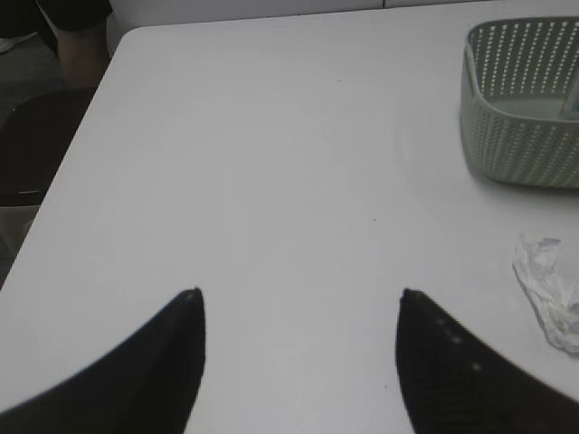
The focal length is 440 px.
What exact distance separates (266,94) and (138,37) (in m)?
0.24

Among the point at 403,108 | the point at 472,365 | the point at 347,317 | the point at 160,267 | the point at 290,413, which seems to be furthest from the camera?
the point at 403,108

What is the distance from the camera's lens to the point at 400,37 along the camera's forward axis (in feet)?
1.87

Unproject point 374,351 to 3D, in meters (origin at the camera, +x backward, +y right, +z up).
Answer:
(-0.323, 0.062, -0.108)

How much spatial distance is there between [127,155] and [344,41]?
30.7cm

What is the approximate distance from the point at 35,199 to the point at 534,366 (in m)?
0.60

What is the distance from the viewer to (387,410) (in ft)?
0.98

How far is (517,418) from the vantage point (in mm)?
65

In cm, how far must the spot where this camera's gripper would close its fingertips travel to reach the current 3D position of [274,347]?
22.6

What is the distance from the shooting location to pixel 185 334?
0.10 metres

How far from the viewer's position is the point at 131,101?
1.775 ft

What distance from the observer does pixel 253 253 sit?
0.39 meters

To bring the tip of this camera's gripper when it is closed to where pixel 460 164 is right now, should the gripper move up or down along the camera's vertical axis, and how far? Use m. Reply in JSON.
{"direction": "up", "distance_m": 0.068}

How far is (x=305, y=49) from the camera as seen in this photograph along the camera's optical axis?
0.57 m

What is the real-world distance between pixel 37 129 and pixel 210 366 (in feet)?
1.73

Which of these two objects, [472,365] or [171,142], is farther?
[171,142]

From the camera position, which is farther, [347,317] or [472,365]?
[347,317]

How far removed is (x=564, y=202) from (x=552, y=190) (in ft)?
0.05

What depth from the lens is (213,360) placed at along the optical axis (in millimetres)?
331

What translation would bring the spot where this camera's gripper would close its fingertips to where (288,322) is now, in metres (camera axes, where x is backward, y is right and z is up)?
(-0.223, -0.003, -0.061)

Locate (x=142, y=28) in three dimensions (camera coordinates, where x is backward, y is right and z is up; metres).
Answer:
(-0.651, -0.214, 0.252)

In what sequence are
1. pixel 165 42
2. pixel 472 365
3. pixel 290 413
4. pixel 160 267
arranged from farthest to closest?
1. pixel 165 42
2. pixel 160 267
3. pixel 290 413
4. pixel 472 365

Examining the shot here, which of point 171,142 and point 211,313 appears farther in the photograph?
point 171,142

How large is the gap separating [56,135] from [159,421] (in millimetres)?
675

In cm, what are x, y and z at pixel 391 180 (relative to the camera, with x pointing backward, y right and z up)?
(-42.1, 9.6, 2.1)

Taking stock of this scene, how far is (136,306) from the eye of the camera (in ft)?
1.20

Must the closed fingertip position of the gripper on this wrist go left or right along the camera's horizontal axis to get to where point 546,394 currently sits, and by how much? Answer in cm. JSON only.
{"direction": "right", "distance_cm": 3.9}
